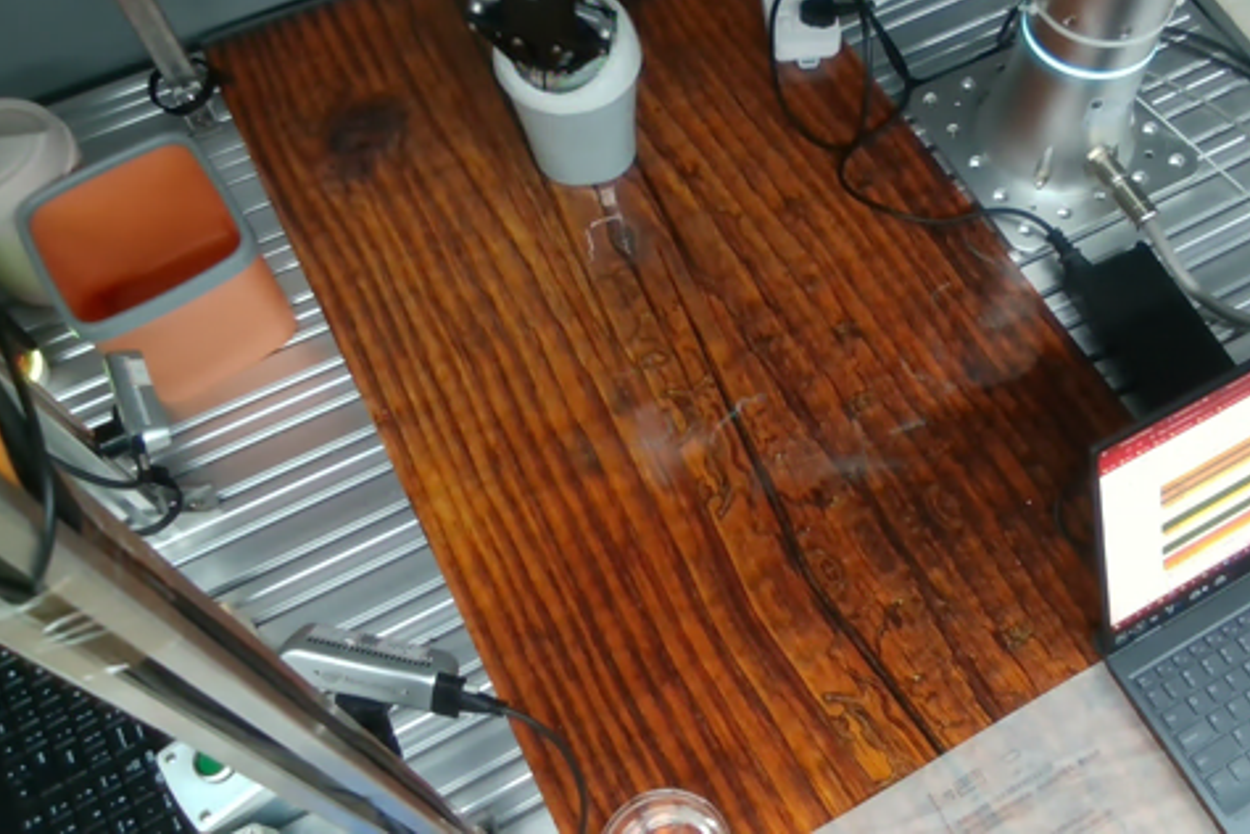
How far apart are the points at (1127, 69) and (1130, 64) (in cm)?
0.5
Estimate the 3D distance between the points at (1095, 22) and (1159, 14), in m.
0.056
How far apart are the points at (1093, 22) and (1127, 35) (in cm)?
3.5
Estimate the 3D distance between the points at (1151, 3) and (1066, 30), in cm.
7.3
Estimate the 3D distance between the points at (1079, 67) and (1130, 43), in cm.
4.8
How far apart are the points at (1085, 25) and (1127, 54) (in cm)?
5.5
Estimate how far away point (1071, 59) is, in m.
1.071
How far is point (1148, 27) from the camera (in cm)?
103.9
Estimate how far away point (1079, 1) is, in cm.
101.5
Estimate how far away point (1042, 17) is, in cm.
106.2
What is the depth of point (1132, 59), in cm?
107.4
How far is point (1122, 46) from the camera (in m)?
1.049
